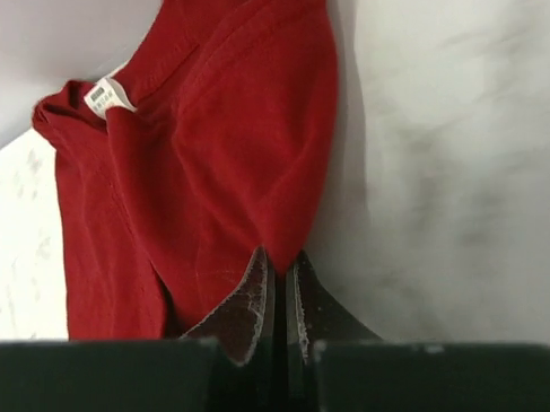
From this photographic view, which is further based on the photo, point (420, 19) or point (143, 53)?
point (143, 53)

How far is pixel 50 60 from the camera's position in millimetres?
254

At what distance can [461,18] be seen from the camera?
0.109 meters

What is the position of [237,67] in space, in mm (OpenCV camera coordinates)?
(-13, -48, 152)

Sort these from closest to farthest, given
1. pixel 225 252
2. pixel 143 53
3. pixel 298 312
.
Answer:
pixel 298 312, pixel 225 252, pixel 143 53

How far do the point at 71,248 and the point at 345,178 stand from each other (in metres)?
0.203

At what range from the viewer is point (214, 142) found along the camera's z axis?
16.4 cm

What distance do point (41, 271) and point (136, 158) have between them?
8.36 inches

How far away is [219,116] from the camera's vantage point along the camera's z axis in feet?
0.529

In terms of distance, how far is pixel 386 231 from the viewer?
12.7cm

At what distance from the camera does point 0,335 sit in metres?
0.456

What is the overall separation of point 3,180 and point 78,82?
0.227 metres

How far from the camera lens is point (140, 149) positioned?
202 mm

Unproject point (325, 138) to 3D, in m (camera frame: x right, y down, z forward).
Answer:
(0.016, -0.021, 0.137)

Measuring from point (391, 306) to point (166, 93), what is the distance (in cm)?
13.7

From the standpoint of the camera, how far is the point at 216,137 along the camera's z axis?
163 mm

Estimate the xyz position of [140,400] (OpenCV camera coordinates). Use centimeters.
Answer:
(-1.0, 1.4, 3.2)

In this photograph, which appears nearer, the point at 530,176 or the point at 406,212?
the point at 530,176

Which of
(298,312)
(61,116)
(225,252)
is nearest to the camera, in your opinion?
(298,312)

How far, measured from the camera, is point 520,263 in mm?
102

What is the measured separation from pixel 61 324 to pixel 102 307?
0.347 ft

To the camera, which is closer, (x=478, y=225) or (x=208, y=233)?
(x=478, y=225)

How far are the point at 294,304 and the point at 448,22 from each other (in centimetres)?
8.2
